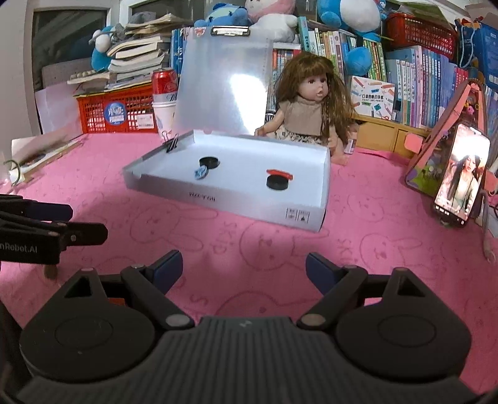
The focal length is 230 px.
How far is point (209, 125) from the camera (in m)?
0.533
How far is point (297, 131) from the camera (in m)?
0.491
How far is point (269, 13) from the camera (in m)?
0.496
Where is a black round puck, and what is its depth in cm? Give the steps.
Position in the image: (210, 162)
Edges: (199, 162), (219, 162)
Size in pixels = 219 - 199 = 20 px
Real size ≈ 3.5 cm
Depth = focal length × real size / size in pixels = 230 × 3.5 / 20 = 40.2 cm
